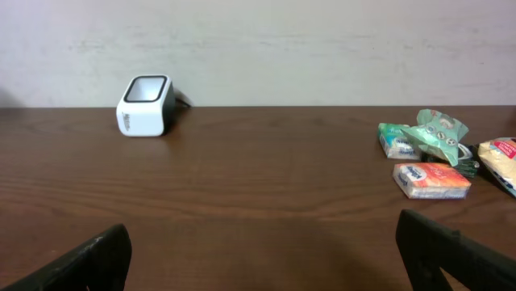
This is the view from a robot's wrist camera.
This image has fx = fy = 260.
The approach-axis offset between the TCP and the green packet at (434, 137) is 0.267 m.
The green packet at (434, 137) lies to the gripper's right.
